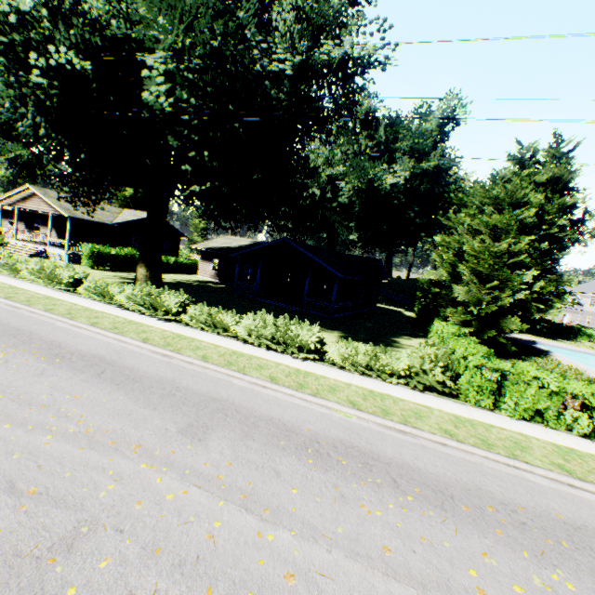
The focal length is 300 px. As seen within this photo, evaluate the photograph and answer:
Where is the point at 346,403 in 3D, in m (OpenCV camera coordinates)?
(1.47, 3.20, 8.93)

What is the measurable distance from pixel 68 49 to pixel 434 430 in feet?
68.3

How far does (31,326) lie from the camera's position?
10.9m

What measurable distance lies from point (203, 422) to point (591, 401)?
1169 centimetres

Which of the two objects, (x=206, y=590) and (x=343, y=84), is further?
(x=343, y=84)

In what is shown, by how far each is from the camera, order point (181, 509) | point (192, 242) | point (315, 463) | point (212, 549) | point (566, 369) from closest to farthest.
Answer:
point (212, 549)
point (181, 509)
point (315, 463)
point (566, 369)
point (192, 242)

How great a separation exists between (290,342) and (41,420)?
8168 millimetres

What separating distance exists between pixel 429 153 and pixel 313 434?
4081 cm

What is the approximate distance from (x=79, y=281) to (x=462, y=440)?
2014 cm

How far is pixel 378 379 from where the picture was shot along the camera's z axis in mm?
11523

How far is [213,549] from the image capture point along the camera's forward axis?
401 centimetres

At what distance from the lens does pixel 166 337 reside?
12.1m

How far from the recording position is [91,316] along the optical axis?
13.0 metres

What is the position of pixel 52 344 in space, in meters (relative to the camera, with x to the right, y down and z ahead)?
(-7.98, 1.53, 9.70)

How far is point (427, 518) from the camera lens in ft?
17.2

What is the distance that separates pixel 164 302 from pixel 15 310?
5701 millimetres

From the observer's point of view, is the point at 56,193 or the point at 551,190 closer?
the point at 56,193

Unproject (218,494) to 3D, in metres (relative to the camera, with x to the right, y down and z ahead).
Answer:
(-1.31, 3.27, 4.95)

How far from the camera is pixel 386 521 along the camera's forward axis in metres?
5.02

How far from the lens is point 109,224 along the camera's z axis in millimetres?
31094

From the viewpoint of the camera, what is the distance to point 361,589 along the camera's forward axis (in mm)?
3850

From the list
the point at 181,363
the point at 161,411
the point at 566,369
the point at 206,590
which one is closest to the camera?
the point at 206,590

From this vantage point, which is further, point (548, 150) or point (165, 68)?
point (548, 150)
